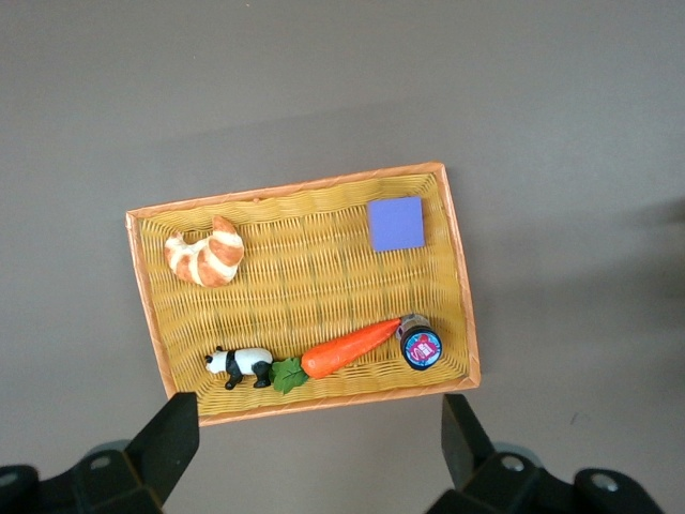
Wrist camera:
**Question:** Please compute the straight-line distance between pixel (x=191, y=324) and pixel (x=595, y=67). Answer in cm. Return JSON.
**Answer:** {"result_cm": 63.7}

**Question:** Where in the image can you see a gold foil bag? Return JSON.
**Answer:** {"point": null}

